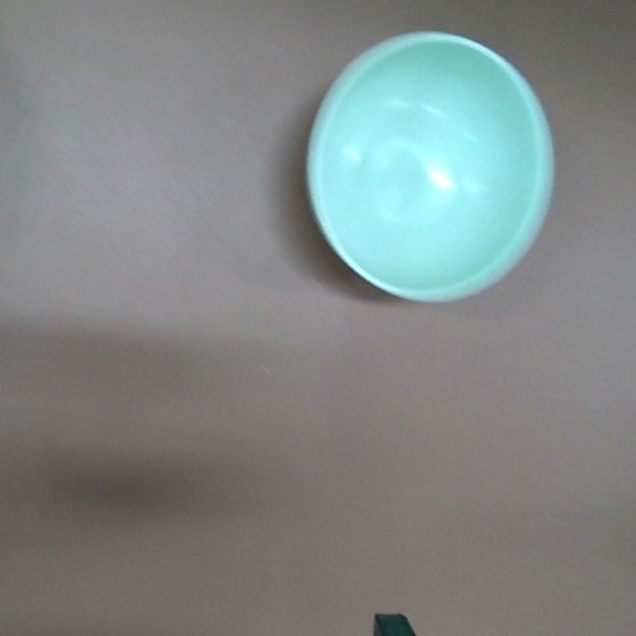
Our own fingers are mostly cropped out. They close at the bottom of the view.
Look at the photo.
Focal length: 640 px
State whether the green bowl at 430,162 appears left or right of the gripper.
right
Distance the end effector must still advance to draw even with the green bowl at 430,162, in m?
0.232
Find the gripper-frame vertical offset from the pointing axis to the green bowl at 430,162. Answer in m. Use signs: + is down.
-0.176
